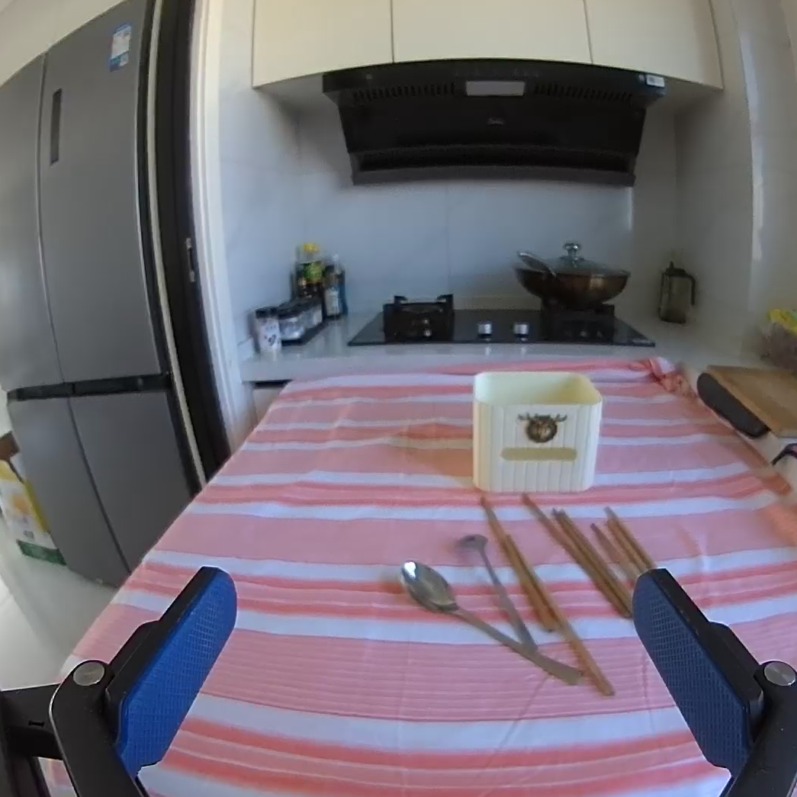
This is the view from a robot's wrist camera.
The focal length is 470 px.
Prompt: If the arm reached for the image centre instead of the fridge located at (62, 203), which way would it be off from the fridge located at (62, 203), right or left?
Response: right

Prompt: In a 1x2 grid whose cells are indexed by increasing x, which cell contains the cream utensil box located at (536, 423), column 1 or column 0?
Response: column 1

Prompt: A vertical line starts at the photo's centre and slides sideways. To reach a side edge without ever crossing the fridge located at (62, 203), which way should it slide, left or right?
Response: right

